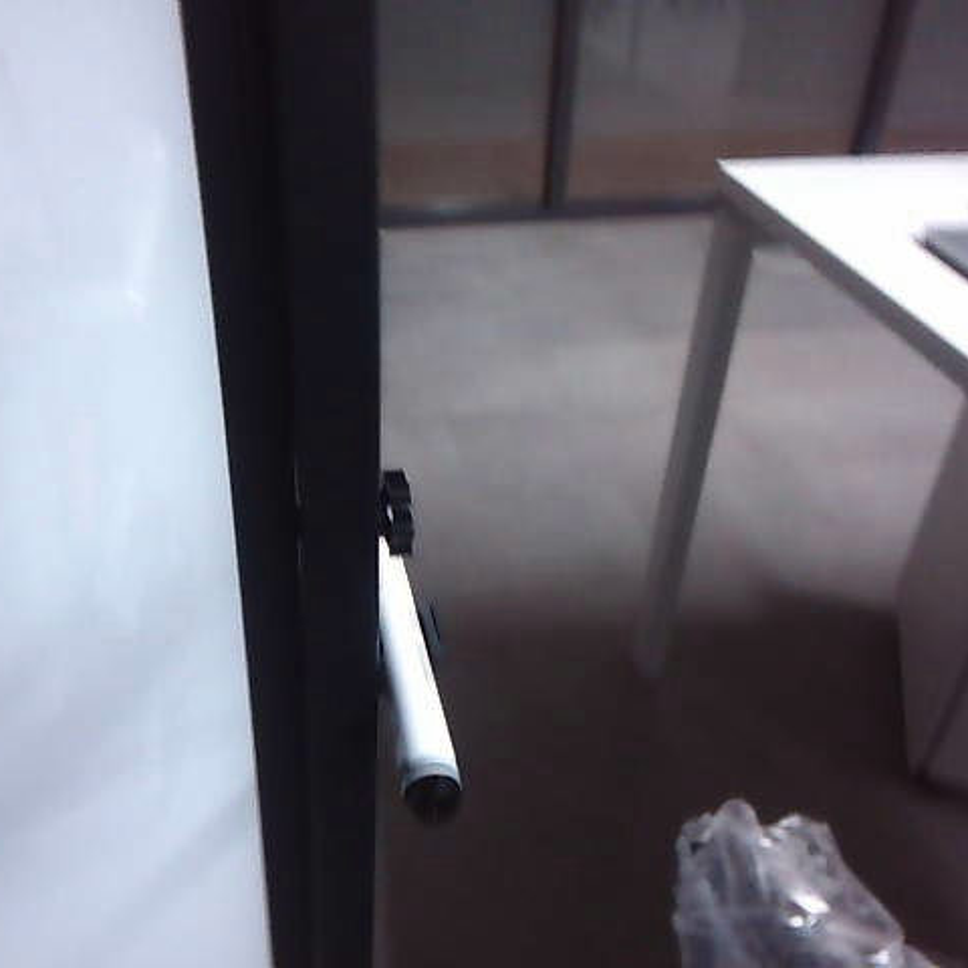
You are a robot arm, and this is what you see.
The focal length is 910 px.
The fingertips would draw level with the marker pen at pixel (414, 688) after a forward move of 0.132 meters.
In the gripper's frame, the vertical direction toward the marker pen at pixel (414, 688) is down.
